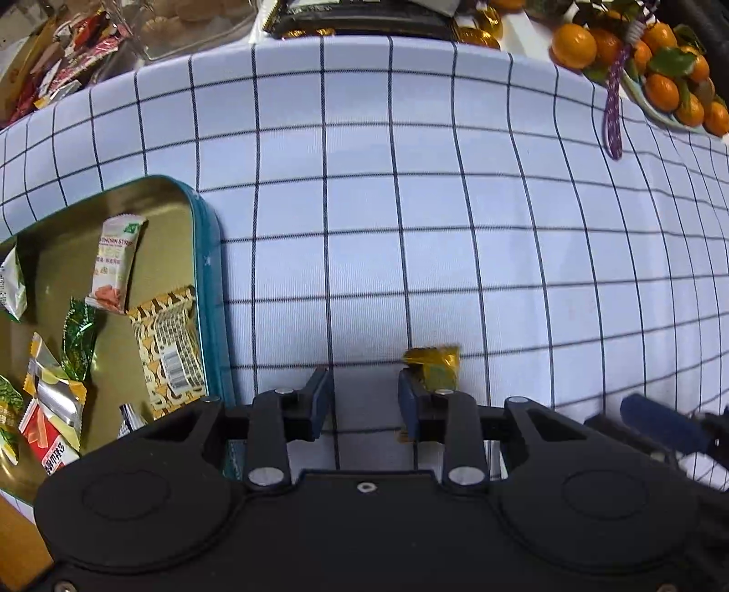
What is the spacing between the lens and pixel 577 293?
0.581 feet

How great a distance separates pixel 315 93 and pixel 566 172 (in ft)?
0.558

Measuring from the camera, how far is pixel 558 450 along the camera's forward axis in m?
0.063

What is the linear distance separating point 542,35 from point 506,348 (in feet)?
0.943

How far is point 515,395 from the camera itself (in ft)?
0.551

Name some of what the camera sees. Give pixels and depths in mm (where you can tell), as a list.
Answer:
- purple cord (612,114)
- checked cloth (410,205): 185 mm
- gold-wrapped candy (434,364)
- teal tin (211,296): 151 mm

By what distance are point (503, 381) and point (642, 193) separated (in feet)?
0.614

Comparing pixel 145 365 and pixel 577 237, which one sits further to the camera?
pixel 577 237

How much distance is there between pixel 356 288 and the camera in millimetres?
177

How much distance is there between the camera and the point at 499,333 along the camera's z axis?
17.3 centimetres

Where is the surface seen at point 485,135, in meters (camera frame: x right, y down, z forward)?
(0.076, -0.104, 0.192)

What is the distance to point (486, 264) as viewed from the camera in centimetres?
17.9

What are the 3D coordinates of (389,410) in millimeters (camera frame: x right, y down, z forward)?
(11, 58, 167)

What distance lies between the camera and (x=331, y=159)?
0.188 metres

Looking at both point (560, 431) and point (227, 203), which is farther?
point (227, 203)

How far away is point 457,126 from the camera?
192 millimetres

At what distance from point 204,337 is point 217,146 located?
0.400 feet

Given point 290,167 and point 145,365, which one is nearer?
point 145,365
